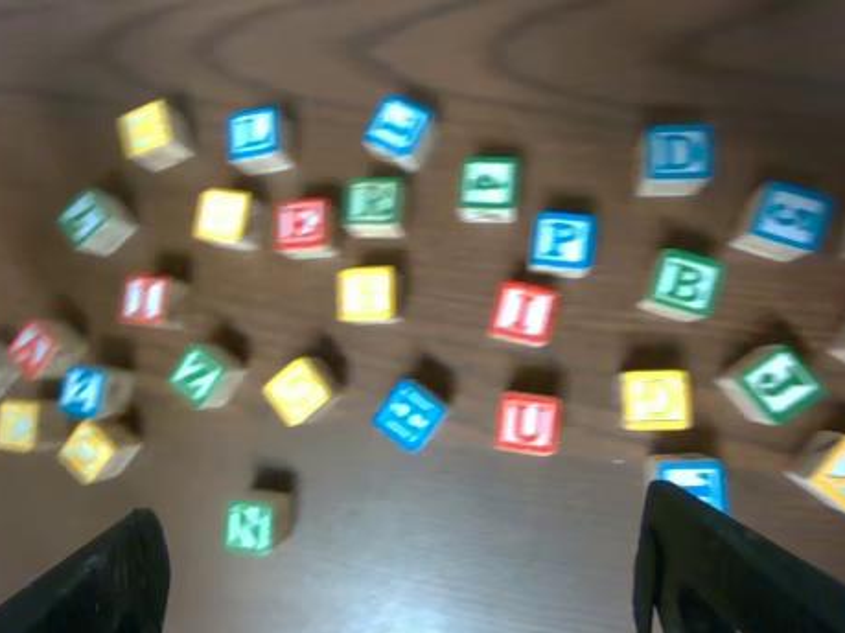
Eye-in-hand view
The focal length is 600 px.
the blue-framed block located at (413, 413) offset from the gripper tips along pointing direction = 21.3 cm.
the green-faced cube located at (687, 276) side-to-side offset from the fingertips = 15.6 cm right.
lateral correction for the blue-framed block located at (413, 413) = 1.5 cm right.
the yellow block located at (658, 403) L-R distance from jaws = 14.0 cm right.
